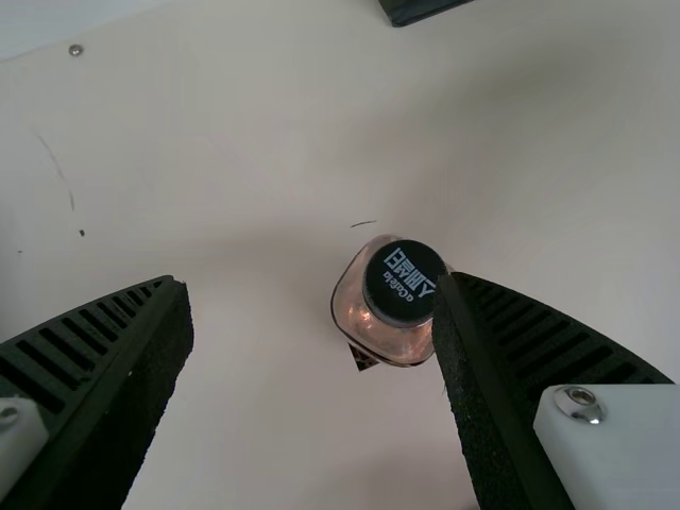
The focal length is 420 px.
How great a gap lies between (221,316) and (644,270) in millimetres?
365

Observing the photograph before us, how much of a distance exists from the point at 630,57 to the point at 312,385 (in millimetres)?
440

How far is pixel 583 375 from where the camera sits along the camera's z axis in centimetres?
7.9

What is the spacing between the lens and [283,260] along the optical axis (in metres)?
0.37

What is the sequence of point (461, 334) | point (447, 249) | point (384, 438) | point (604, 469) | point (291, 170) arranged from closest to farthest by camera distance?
point (604, 469) → point (461, 334) → point (384, 438) → point (447, 249) → point (291, 170)

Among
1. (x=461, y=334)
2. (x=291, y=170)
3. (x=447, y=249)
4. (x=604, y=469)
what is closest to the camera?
(x=604, y=469)

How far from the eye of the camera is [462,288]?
112 millimetres

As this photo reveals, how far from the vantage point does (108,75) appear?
0.43 metres

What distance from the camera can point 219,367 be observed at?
0.34m

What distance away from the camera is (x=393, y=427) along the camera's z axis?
326 millimetres

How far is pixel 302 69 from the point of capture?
42.0 centimetres

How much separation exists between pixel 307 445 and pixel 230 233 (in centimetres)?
19.1

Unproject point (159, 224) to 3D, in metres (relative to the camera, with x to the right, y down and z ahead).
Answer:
(-0.166, -0.022, 0.380)

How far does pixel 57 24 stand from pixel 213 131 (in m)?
0.20

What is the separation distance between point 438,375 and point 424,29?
34.4cm

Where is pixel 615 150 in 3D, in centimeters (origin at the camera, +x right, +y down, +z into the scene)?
(25.8, -9.2, 38.4)

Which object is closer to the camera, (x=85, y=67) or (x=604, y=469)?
(x=604, y=469)

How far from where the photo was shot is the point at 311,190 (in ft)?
1.26

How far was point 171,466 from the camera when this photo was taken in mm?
324

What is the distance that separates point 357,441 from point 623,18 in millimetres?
487

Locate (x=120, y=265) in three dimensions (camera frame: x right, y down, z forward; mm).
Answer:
(-197, 15, 371)

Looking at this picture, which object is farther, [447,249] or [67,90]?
[67,90]
